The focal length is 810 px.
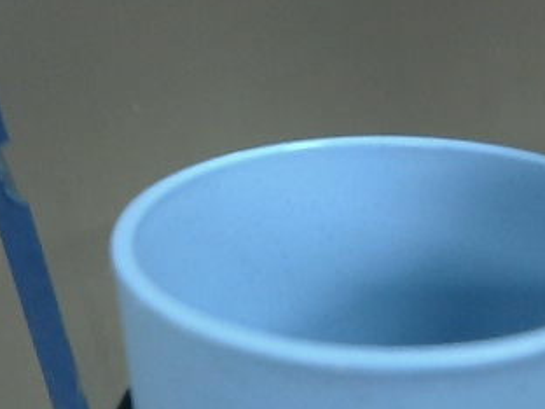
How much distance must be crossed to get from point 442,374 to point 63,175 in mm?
146

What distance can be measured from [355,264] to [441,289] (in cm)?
1.7

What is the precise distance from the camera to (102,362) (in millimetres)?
236

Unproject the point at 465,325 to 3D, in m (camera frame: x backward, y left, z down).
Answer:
(-0.160, -0.038, 0.024)

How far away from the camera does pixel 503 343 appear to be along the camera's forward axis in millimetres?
103

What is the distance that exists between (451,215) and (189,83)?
83 mm

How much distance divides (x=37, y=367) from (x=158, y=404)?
0.14m

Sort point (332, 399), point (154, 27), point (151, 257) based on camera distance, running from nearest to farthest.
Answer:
point (332, 399), point (151, 257), point (154, 27)

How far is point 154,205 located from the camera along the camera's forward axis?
0.517 feet

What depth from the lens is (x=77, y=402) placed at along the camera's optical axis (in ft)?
0.79

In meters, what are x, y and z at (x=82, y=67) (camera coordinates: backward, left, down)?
(-0.208, 0.049, -0.035)

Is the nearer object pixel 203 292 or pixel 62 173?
pixel 203 292

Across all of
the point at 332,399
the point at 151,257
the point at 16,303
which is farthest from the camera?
the point at 16,303

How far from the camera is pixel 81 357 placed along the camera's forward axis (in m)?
0.24

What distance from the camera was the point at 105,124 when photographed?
0.21 meters

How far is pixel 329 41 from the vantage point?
8.06 inches

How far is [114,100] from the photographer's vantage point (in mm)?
211

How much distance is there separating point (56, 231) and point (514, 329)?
0.12 meters

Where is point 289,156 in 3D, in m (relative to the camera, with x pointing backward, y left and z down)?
(-0.158, -0.003, -0.009)

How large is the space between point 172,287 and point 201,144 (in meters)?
0.08

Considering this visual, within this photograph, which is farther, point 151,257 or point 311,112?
point 311,112

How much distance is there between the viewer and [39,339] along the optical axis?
0.23 meters
